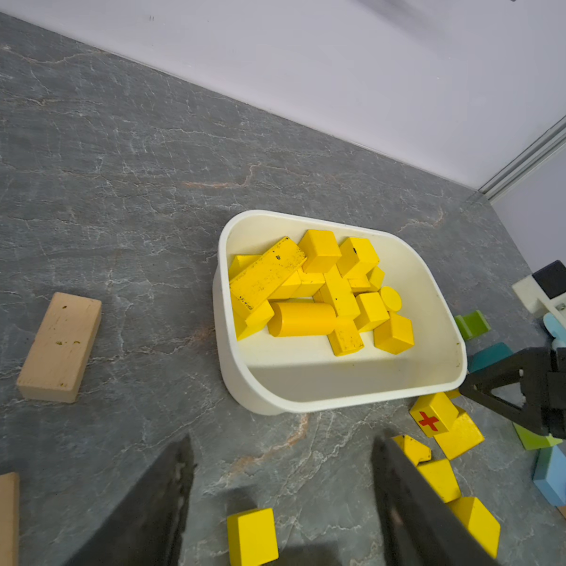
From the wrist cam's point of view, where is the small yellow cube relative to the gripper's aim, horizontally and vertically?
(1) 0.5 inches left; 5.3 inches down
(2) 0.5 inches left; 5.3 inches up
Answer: 1
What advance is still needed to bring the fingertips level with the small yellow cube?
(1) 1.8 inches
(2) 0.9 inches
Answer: 1
